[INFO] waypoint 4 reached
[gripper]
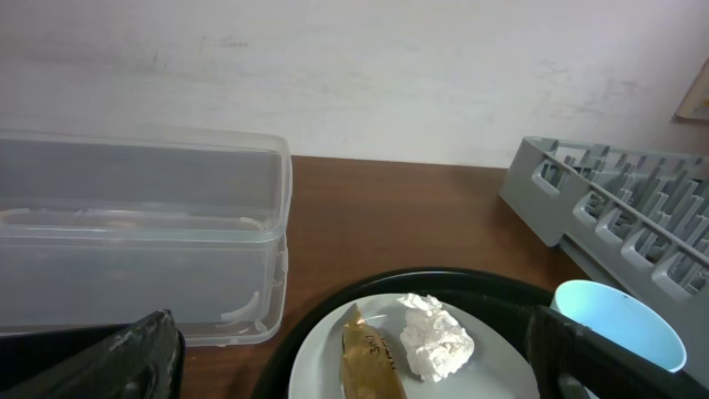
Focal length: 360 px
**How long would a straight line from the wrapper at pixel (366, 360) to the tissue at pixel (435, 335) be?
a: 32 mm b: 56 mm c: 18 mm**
b

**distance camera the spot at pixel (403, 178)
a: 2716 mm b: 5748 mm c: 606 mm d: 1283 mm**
c

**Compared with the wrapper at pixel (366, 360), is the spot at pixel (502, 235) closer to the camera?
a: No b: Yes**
a

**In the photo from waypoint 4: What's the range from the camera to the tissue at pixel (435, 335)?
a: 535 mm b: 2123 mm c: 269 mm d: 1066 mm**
c

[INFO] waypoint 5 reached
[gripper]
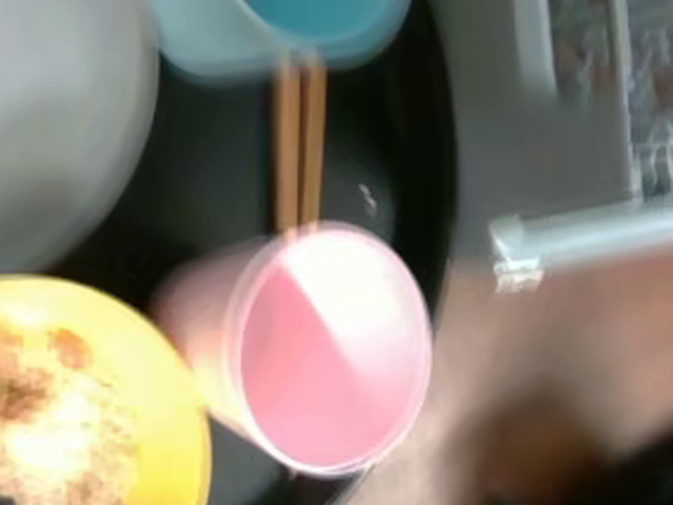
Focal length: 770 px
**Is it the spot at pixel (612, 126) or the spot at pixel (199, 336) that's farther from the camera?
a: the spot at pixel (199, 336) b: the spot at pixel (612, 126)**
b

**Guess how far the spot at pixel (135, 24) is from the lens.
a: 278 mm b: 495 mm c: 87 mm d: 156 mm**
a

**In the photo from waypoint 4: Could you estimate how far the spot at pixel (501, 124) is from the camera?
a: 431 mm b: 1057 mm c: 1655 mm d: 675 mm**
d

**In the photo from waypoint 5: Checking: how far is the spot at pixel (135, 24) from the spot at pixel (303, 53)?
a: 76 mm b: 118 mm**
a

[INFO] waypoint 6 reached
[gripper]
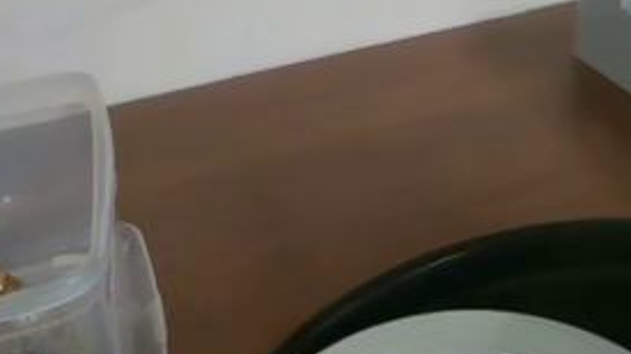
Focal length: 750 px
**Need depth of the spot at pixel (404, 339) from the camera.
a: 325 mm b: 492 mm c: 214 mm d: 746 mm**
a

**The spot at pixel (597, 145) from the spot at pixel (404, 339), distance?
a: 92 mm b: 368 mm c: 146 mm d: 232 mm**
d

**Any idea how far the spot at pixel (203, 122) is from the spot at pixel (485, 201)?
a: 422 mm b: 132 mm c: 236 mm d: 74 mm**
c

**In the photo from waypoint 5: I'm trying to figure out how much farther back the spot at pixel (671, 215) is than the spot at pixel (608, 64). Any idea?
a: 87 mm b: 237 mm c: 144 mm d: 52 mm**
c

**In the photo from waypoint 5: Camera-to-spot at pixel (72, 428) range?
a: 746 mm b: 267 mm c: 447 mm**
b

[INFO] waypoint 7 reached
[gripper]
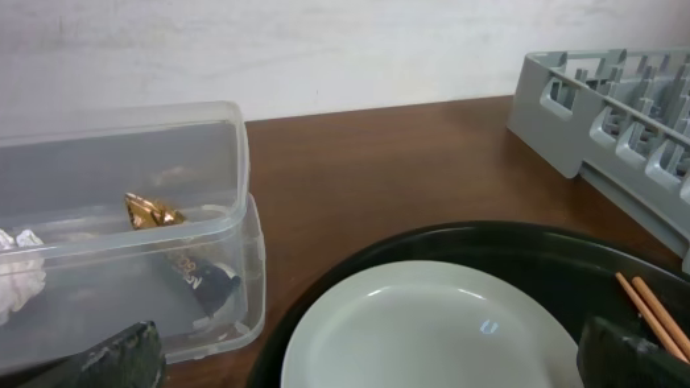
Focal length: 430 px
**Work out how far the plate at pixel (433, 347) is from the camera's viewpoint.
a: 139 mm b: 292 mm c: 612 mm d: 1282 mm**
b

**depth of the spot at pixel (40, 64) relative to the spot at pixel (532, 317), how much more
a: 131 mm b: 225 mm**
b

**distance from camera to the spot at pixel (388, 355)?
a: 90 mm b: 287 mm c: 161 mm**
b

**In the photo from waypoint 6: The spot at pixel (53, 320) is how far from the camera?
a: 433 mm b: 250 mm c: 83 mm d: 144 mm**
b

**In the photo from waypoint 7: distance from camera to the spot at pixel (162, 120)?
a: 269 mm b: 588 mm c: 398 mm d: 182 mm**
c

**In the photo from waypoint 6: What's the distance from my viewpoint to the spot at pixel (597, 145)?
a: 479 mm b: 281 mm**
a

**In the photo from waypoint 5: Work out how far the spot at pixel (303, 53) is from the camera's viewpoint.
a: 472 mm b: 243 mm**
b

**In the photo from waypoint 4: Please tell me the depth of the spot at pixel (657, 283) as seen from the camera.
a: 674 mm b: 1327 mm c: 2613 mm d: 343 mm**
d

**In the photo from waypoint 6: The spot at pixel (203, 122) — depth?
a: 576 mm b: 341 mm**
a

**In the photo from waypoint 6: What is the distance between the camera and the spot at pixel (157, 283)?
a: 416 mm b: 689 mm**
a

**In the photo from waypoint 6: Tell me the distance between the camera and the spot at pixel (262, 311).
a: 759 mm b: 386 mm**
b

